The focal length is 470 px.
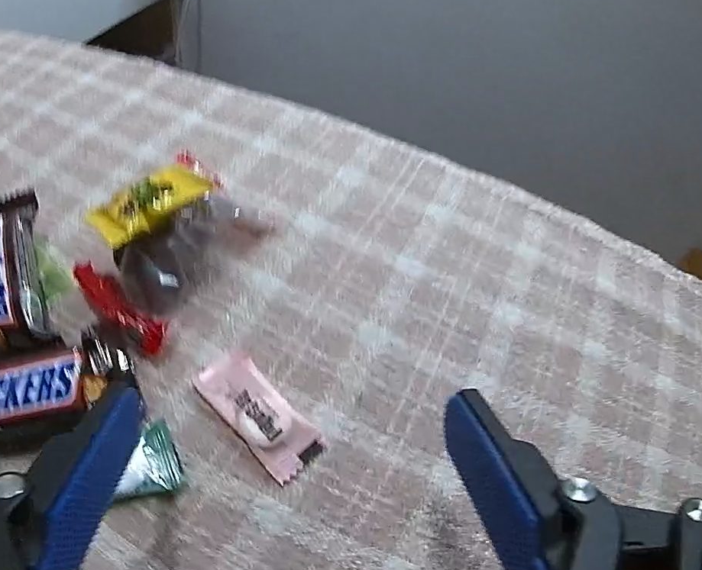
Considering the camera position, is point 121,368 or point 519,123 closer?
point 121,368

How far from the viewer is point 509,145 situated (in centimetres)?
65.4

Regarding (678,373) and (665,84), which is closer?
(678,373)

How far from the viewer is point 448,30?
56.3cm

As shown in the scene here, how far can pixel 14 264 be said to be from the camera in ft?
0.484

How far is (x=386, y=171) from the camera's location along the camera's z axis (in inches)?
9.24

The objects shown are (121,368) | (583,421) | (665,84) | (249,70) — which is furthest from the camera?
(249,70)

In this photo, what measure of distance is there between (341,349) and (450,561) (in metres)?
0.088

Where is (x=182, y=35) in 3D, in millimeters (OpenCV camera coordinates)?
(-295, -456, 728)

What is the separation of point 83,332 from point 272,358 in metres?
0.070

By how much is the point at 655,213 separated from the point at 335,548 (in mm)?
710

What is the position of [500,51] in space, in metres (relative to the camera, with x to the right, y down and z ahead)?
(0.210, -0.308, 0.554)

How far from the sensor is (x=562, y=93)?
559 mm

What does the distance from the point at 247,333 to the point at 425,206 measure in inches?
4.19

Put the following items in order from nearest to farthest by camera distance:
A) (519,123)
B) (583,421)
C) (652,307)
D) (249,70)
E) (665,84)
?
1. (583,421)
2. (652,307)
3. (665,84)
4. (519,123)
5. (249,70)

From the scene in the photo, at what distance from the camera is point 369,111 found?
71.6cm

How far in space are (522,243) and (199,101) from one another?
0.643ft

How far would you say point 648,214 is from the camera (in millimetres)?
626

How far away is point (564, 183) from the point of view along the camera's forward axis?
0.659 m

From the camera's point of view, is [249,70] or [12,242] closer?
[12,242]

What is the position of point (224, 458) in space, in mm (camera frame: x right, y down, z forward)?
(-41, 59, 146)

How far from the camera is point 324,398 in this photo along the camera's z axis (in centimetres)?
16.4

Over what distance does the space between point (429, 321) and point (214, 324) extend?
0.279 ft
